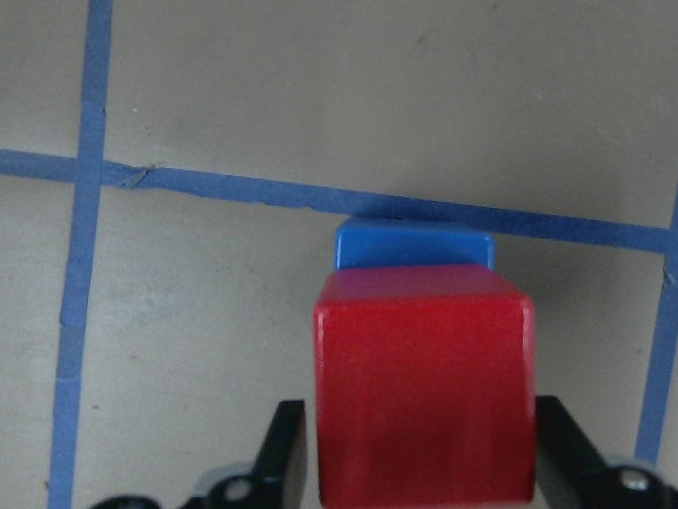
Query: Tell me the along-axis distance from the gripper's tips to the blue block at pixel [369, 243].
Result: 16 mm
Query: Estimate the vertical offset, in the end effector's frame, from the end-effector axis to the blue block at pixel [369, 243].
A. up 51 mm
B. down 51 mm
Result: A
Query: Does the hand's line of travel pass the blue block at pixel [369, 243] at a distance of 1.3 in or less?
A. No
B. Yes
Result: A
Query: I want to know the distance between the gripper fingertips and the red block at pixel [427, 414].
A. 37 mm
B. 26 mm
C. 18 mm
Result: A
